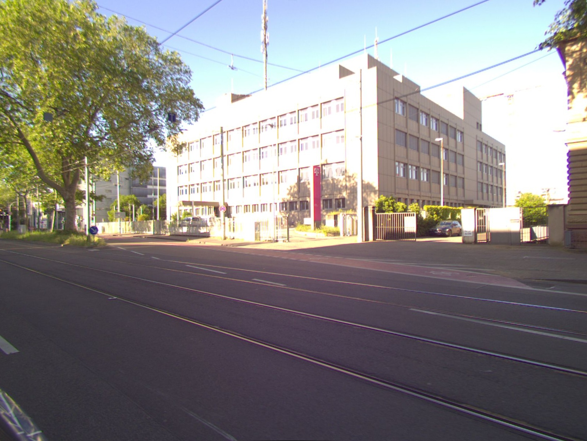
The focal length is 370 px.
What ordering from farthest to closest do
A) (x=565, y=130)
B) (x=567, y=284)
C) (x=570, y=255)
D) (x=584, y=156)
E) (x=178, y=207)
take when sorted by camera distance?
(x=178, y=207) → (x=565, y=130) → (x=584, y=156) → (x=570, y=255) → (x=567, y=284)

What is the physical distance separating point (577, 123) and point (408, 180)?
39.0 m

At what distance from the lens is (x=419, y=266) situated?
503 inches

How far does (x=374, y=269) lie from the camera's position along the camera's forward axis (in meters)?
11.6

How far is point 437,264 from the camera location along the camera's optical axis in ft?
44.1

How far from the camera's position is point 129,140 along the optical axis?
34045mm

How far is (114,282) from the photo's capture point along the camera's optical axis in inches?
385

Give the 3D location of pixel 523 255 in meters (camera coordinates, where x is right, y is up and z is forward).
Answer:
(9.73, -1.41, 15.43)

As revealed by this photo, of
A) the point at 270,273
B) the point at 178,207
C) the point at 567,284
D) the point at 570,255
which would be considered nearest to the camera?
the point at 567,284

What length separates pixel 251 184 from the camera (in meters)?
67.6

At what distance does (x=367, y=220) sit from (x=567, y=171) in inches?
460

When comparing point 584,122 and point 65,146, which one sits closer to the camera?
point 584,122

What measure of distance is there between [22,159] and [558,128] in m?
48.9

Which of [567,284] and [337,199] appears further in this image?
[337,199]

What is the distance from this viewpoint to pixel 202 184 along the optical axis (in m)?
78.5

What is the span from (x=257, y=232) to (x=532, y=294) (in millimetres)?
23557

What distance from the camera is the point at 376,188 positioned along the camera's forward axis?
4984cm

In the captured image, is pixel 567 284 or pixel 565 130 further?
pixel 565 130

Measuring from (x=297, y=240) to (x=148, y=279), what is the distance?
20.8 metres

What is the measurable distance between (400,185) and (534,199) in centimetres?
3830

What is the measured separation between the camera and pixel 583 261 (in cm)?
1273

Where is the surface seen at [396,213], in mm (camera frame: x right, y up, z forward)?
(7728, 503, 27399)

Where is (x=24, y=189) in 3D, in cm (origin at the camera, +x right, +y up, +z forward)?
(-3992, 445, 5449)
